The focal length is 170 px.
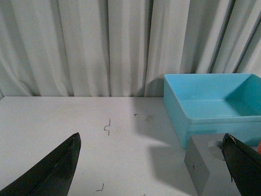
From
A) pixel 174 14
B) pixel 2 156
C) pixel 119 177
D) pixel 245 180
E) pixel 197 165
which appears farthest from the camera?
pixel 174 14

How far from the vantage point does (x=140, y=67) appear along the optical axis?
22.22 inches

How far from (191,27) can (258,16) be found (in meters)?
0.190

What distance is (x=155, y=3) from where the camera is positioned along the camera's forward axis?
0.453 m

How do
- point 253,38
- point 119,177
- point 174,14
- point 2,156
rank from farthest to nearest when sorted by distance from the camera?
point 253,38 > point 174,14 > point 2,156 > point 119,177

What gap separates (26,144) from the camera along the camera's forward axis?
43.8 cm

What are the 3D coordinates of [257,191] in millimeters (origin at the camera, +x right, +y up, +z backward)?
(55, -41, -74)

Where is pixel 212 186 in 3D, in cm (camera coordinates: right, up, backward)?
(14.3, -15.5, -30.1)

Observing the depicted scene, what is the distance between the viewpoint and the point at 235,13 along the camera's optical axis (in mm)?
481

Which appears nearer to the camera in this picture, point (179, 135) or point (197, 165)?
point (197, 165)

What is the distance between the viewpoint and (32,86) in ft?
1.986

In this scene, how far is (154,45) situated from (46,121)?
1.276ft

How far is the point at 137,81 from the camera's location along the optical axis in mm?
599

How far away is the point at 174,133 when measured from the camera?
47.6 cm

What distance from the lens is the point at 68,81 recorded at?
0.598 meters

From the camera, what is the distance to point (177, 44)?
52.0 centimetres

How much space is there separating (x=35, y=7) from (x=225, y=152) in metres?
0.538

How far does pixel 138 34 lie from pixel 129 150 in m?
0.324

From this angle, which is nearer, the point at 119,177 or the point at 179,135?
the point at 119,177

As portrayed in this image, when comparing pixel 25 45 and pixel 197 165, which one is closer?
pixel 197 165

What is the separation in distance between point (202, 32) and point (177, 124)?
290 millimetres

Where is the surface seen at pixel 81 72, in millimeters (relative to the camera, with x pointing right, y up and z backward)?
(-158, 82, -565)

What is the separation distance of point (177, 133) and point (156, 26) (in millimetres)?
298
